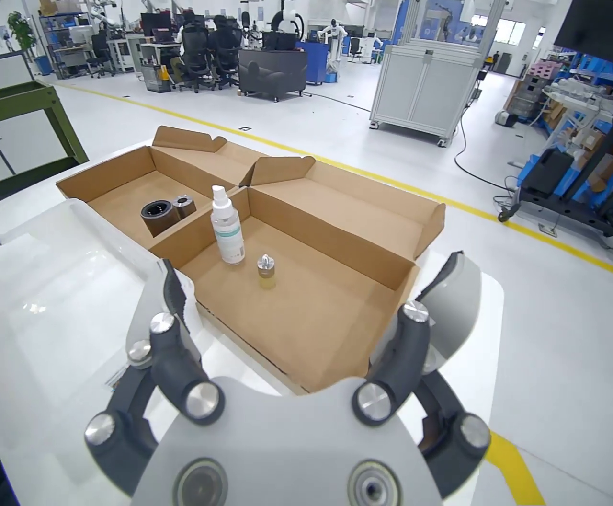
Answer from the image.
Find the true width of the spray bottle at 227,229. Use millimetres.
I'd say 39 mm.
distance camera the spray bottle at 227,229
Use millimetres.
Approximately 335 mm.
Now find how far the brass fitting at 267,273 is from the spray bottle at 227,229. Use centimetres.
Around 8.7 cm.
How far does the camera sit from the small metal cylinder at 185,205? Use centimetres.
About 41.4 cm.
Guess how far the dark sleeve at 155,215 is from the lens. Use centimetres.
36.5 cm.
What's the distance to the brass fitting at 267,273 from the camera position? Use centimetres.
The depth is 34.3 cm.
